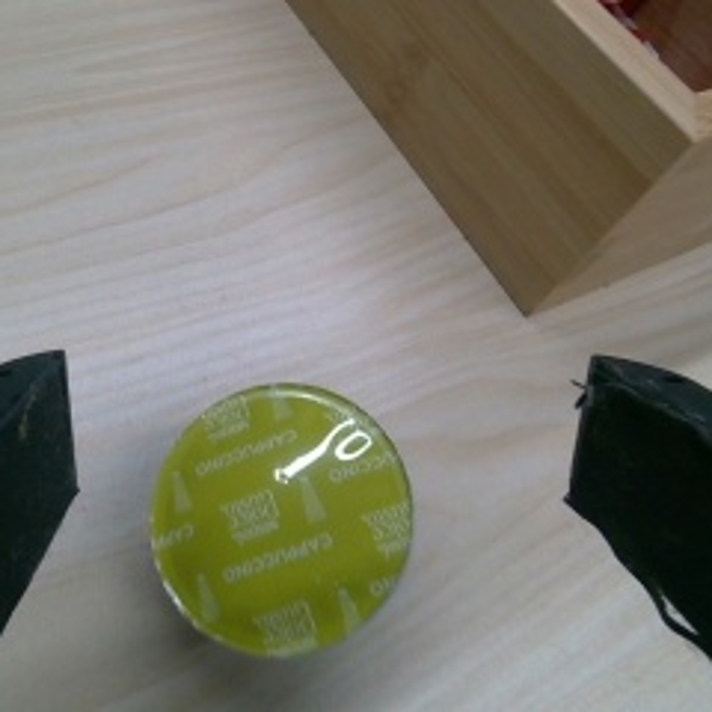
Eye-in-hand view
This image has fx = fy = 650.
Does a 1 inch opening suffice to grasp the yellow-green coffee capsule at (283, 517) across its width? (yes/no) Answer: No
